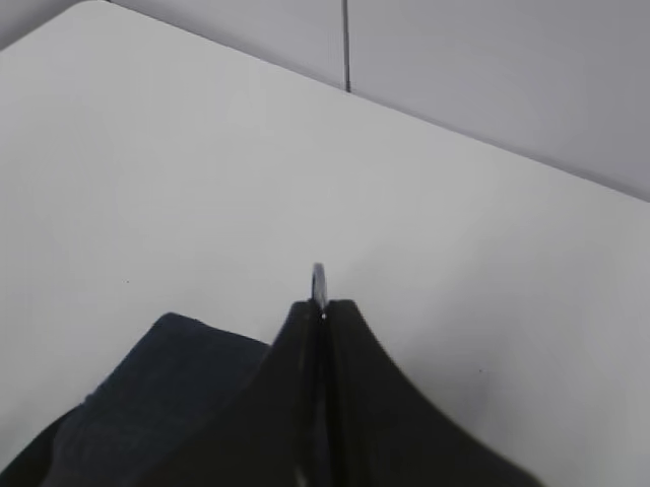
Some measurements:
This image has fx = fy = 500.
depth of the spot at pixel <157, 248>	412 millimeters.
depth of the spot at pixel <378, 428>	69 millimeters.
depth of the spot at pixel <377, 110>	487 millimeters.
